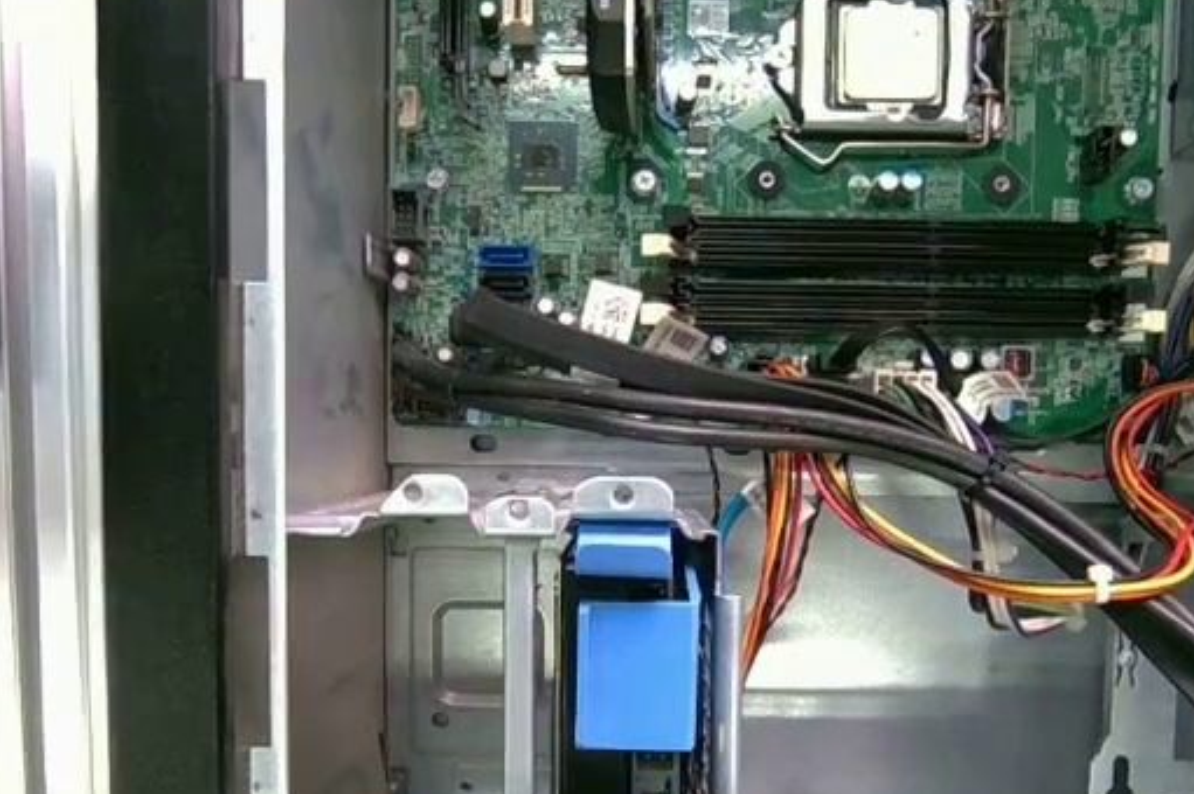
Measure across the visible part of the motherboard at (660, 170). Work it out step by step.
True size ≈ 24.1 cm
Endpoints: (393, 164), (1155, 183)
Size in the image = √((1155 - 393)² + (183 - 164)²) = 762 px
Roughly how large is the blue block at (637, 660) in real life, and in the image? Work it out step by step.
True size ≈ 2.6 cm
Endpoints: (637, 603), (637, 750)
Size in the image = 750 - 603 = 147 px
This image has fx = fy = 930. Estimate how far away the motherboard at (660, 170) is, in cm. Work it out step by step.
Distance = focal length × true size / size in the image = 930 × 24.1 / 762 = 29.4 cm
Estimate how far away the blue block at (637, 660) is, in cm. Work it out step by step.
Distance = focal length × true size / size in the image = 930 × 2.6 / 147 = 16.4 cm
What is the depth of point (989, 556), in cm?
24.8
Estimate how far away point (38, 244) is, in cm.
31.4
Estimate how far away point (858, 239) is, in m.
0.289
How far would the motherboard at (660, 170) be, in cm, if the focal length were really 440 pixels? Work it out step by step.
Distance = focal length × true size / size in the image = 440 × 24.1 / 762 = 13.9 cm
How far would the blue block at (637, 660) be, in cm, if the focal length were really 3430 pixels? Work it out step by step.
Distance = focal length × true size / size in the image = 3430 × 2.6 / 147 = 60.7 cm
